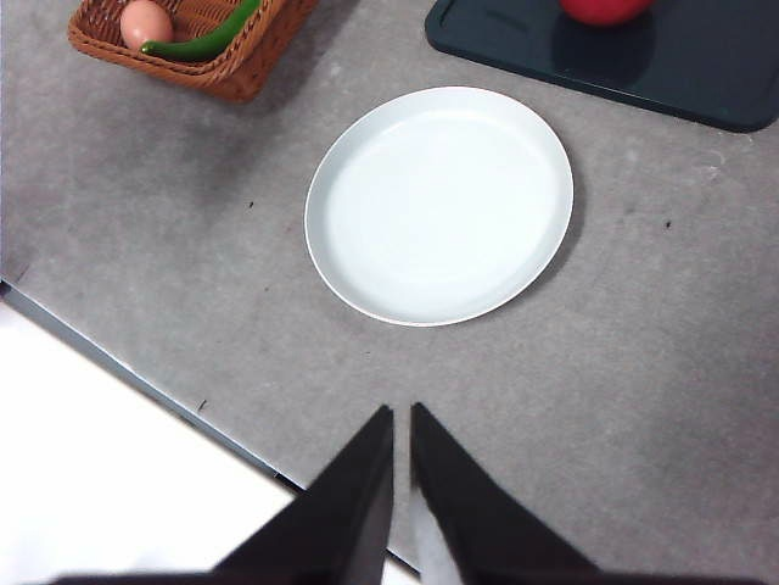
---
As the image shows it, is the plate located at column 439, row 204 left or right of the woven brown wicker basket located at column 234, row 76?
right
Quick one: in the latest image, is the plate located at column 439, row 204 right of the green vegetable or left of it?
right
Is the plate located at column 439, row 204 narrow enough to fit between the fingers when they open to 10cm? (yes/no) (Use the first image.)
no
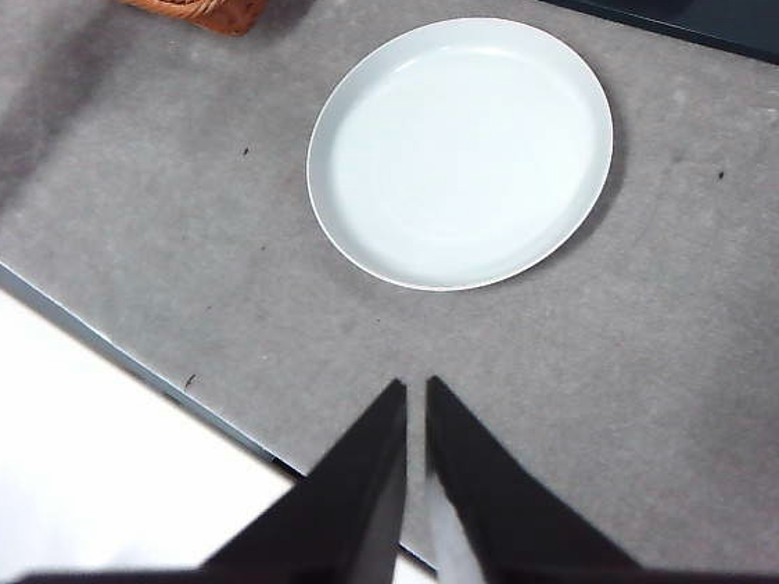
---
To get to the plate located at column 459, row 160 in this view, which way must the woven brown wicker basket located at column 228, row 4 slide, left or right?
right
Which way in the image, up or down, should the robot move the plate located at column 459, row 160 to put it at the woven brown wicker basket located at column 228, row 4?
up
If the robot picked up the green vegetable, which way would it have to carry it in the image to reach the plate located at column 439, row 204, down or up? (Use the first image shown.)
down
